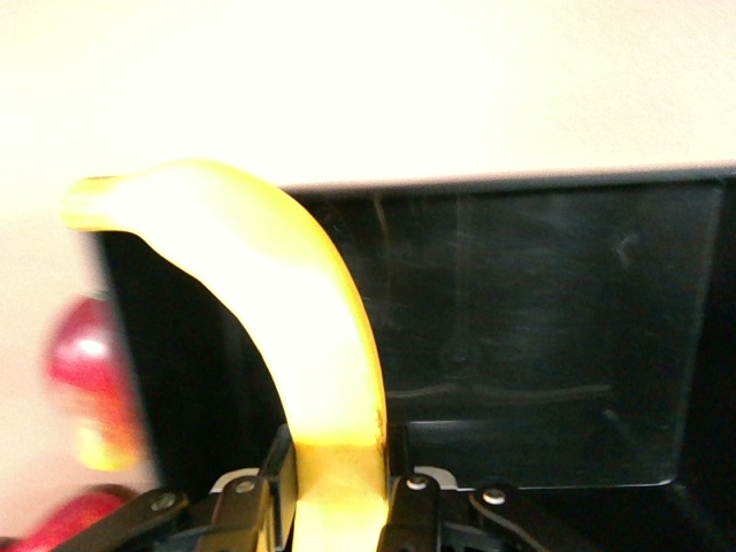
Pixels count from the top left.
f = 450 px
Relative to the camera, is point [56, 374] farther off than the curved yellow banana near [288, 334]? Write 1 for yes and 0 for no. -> 1
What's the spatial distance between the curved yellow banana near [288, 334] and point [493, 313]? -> About 18.7 cm.
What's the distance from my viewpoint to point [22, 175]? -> It's roughly 26.9 cm from the lens.
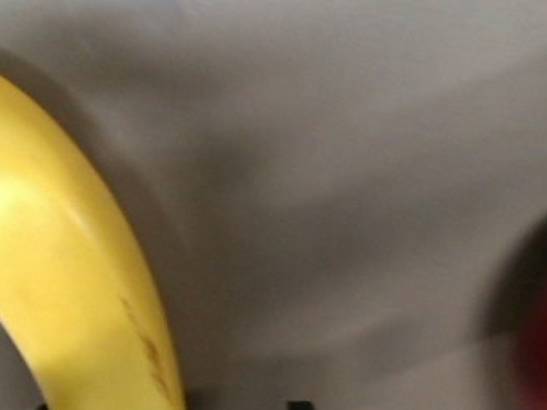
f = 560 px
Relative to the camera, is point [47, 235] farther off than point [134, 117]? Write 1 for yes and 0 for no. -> 0
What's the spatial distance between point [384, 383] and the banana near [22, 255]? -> About 12.3 cm.
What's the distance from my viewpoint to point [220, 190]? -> It's roughly 15.1 cm from the lens.
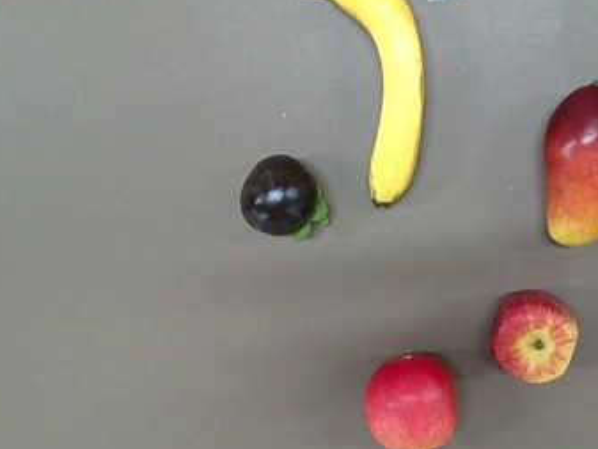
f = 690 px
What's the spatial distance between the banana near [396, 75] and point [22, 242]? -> About 35.9 cm.
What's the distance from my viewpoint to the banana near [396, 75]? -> It's roughly 50.6 cm from the lens.
